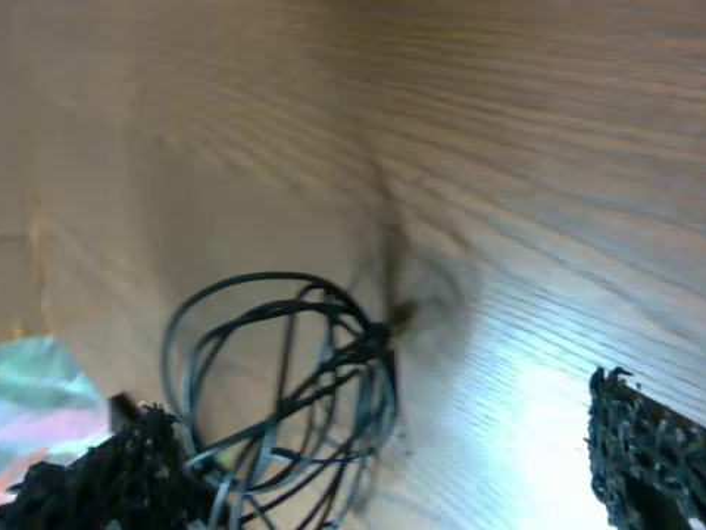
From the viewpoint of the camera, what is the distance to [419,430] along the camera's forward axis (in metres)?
0.329

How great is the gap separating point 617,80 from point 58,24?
2.424ft

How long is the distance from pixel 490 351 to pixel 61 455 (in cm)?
116.7

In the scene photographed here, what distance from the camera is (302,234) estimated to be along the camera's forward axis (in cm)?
38.1

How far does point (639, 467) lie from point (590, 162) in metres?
0.185

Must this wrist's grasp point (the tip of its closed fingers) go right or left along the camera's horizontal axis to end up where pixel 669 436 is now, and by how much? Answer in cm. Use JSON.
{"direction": "right", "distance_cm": 4.4}

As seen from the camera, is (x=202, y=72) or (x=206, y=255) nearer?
(x=202, y=72)

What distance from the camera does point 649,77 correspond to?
205 millimetres

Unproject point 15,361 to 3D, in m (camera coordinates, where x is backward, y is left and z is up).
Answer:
(-0.951, 0.664, -0.190)

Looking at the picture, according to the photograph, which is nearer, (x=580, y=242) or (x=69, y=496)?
(x=69, y=496)

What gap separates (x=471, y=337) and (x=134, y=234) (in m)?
0.465

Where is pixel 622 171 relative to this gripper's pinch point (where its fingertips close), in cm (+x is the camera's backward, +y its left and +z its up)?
(-12.3, -12.4, 7.8)

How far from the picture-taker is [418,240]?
0.305 m

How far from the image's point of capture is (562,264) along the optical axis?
0.244 metres

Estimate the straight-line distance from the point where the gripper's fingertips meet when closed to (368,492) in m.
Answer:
0.316

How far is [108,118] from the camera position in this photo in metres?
0.595

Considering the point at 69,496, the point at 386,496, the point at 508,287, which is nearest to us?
the point at 69,496

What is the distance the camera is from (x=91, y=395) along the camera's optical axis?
1093 millimetres

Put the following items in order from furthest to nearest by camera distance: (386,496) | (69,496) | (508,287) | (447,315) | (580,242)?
(386,496)
(447,315)
(508,287)
(580,242)
(69,496)

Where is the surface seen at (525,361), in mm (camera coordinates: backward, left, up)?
(-267, -98, -54)

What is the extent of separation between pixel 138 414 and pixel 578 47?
0.677 m

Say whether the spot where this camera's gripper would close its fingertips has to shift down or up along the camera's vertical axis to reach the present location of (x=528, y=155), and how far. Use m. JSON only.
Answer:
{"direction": "up", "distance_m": 0.092}

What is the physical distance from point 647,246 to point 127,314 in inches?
24.66

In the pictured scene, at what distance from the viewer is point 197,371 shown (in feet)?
1.726

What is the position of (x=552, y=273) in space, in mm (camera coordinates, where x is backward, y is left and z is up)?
(-249, -105, -4)

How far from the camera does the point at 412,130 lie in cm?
29.4
